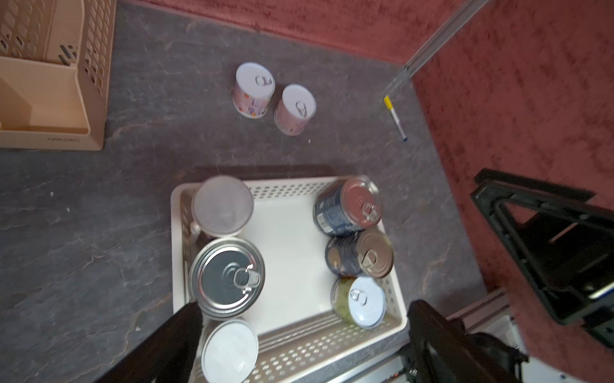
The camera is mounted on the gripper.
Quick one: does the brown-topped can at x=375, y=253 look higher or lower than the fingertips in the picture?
higher
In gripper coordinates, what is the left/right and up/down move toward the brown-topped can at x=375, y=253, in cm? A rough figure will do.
11 cm to the right and 16 cm down
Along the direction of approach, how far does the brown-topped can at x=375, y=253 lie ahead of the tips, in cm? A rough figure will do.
21 cm
